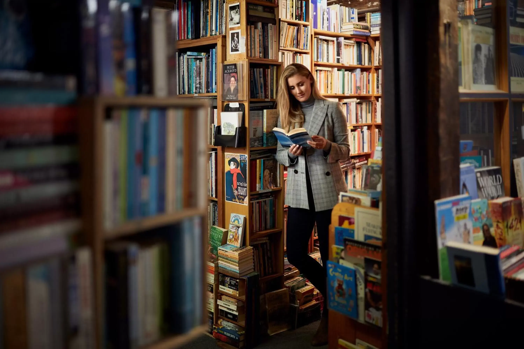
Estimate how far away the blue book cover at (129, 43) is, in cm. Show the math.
Endpoints: (127, 2), (132, 96)
Physical size: about 24.2 cm
Size in pixels = sqrt((132 - 127)^2 + (96 - 2)^2) = 94 px
Focal length: about 470 px
Distance from the camera = focal length * physical size / size in pixels = 470 * 24.2 / 94 = 121.0 cm
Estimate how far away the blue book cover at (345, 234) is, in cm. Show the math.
Endpoints: (342, 227), (342, 246)
Physical size: about 8.7 cm
Size in pixels = 246 - 227 = 19 px
Distance from the camera = focal length * physical size / size in pixels = 470 * 8.7 / 19 = 215.2 cm
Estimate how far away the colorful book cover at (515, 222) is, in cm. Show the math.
Endpoints: (516, 197), (516, 244)
Physical size: about 21.0 cm
Size in pixels = 244 - 197 = 47 px
Distance from the camera = focal length * physical size / size in pixels = 470 * 21.0 / 47 = 210.0 cm
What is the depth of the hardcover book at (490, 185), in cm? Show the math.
Endpoints: (487, 166), (492, 199)
Physical size: about 15.1 cm
Size in pixels = sqrt((492 - 487)^2 + (199 - 166)^2) = 33 px
Distance from the camera = focal length * physical size / size in pixels = 470 * 15.1 / 33 = 215.1 cm
